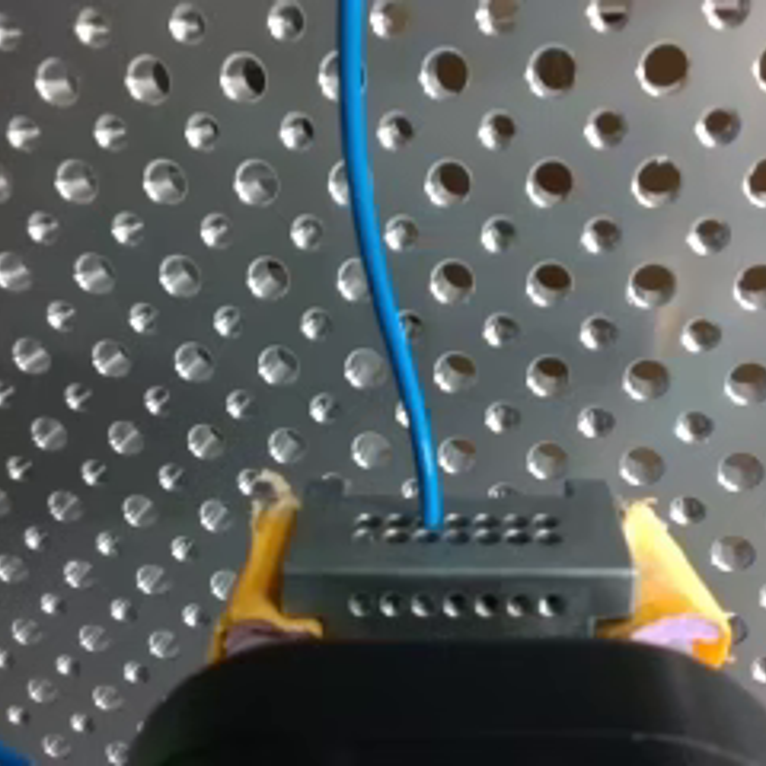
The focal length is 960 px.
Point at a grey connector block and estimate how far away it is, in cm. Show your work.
Location: (518, 572)
Edges: (285, 560), (630, 560)
Apparent span = 630 − 285 = 345 px
Actual span ≈ 4.2 cm
Depth = focal length × actual span / apparent span = 960 × 4.2 / 345 = 11.7 cm
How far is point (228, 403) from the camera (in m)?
0.22
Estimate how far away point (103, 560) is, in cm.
24.5
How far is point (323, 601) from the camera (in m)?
0.12
